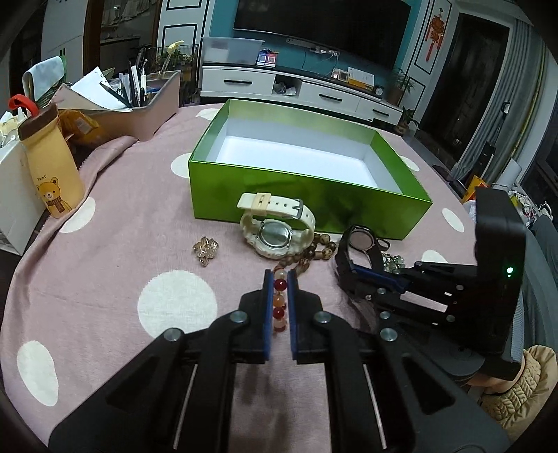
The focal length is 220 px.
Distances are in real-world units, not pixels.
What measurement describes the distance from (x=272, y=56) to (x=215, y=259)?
1.889 metres

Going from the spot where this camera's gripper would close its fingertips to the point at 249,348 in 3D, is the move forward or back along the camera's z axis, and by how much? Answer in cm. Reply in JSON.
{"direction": "back", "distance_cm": 6.5}

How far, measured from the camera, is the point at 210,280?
181mm

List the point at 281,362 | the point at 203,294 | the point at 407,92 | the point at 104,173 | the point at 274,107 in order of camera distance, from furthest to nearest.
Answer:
the point at 407,92 → the point at 274,107 → the point at 104,173 → the point at 203,294 → the point at 281,362

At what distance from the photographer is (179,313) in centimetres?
15.3

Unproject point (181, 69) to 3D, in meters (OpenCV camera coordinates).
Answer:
(-0.821, -1.276, 1.340)

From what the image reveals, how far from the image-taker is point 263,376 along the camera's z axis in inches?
5.21

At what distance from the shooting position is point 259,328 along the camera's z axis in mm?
76

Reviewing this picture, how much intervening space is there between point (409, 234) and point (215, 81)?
1.767 meters

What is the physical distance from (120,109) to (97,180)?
0.416 feet

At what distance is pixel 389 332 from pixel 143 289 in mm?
188

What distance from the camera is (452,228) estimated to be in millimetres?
324

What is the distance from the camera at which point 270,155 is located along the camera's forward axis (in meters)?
0.335

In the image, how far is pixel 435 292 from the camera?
0.139 m

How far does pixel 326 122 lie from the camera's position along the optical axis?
0.342m

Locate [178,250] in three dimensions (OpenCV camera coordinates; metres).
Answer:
(-0.099, 0.029, 0.193)

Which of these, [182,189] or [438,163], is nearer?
[182,189]

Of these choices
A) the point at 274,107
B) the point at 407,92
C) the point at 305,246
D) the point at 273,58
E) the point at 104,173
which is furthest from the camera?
the point at 407,92

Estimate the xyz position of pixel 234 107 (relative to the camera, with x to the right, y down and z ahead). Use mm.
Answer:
(-74, -189, 318)

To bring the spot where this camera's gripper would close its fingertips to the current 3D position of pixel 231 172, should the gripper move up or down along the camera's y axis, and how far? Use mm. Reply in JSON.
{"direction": "up", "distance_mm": 77}

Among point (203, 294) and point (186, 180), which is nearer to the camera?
point (203, 294)

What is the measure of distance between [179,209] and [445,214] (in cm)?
48.3

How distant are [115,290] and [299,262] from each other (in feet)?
0.592

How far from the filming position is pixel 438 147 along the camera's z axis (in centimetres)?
205.7

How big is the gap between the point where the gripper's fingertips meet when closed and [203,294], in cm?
8.2

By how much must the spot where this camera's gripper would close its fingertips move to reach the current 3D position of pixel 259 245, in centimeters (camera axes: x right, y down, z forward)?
(-1.8, -1.2, 7.1)

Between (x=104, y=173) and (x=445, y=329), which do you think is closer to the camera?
(x=445, y=329)
